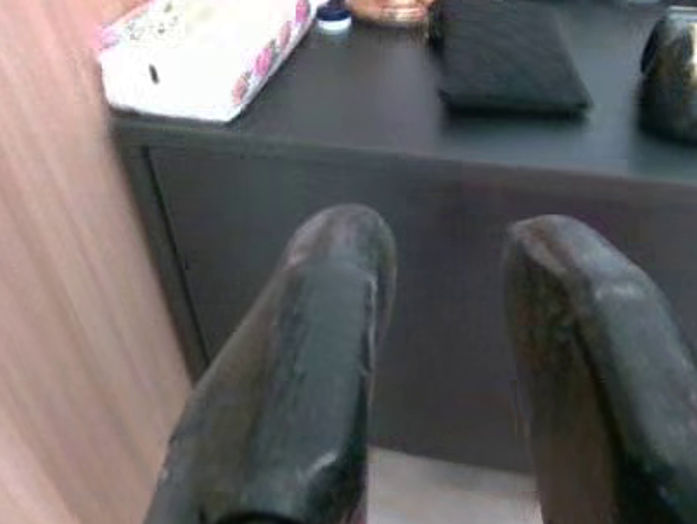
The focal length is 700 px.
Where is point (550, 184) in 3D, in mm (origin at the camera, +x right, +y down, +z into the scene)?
(133, -51, 448)

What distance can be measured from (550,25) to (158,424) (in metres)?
0.48

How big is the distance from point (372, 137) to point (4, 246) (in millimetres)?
242

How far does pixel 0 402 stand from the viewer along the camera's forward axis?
1.538 feet

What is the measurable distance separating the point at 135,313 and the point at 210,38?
9.28 inches

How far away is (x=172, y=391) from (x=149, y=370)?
51mm

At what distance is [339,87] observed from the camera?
53.8cm

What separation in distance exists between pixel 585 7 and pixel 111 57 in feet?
1.38

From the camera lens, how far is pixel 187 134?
49.9 centimetres

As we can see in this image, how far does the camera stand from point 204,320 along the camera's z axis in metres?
0.63

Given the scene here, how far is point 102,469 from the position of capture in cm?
57.7

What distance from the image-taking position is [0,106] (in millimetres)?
425

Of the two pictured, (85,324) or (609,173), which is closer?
(609,173)

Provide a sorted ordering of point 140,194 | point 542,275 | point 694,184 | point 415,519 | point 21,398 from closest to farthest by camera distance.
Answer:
1. point 542,275
2. point 694,184
3. point 21,398
4. point 140,194
5. point 415,519

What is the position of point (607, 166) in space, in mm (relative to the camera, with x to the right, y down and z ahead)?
(168, -62, 438)

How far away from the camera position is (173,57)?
0.47 m

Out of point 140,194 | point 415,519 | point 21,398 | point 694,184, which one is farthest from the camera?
point 415,519

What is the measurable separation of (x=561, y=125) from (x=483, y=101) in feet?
0.19

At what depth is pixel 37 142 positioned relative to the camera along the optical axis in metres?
0.46

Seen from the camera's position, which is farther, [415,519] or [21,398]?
[415,519]

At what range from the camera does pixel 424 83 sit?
0.54 meters

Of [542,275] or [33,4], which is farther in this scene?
[33,4]

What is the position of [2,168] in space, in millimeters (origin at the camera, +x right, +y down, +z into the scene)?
(-206, -56, 433)
